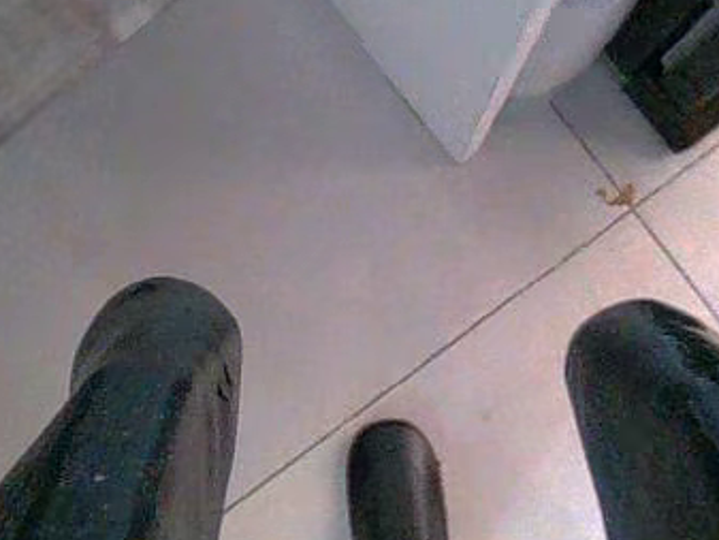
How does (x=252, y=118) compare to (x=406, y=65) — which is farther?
(x=252, y=118)

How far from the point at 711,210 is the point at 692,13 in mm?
186

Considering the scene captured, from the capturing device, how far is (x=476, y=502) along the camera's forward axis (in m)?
0.652

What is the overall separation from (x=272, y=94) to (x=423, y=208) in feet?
0.486

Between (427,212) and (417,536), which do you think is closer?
(417,536)

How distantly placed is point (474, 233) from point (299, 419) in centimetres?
19.4

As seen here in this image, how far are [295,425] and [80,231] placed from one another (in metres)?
0.227

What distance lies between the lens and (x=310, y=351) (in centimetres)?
66.5

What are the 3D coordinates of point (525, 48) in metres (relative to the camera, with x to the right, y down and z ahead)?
(0.080, -0.107, 0.422)

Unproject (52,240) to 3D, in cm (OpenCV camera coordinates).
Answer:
(-24.2, -2.4, 68.3)

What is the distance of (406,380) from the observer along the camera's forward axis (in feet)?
2.170

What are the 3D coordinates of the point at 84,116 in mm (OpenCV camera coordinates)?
(-219, -122, 691)

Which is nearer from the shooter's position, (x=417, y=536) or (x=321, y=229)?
(x=417, y=536)

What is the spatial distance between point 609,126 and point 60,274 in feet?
1.445

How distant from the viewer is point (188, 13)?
694 mm

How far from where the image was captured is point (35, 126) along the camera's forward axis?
0.692 metres

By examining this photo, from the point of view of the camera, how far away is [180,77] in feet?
2.263

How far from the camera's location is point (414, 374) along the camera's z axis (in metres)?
0.662

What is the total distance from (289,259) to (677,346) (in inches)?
23.14

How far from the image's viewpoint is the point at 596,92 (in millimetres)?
674

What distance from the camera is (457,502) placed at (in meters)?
0.653
